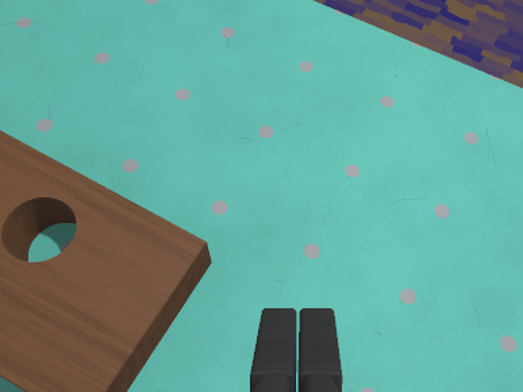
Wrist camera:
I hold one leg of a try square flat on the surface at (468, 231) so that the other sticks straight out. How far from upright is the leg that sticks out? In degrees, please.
0
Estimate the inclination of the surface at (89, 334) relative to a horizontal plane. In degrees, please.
0
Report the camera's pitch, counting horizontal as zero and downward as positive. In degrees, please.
63
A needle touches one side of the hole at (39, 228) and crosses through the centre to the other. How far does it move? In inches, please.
1.0
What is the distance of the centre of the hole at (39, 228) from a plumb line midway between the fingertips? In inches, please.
4.1
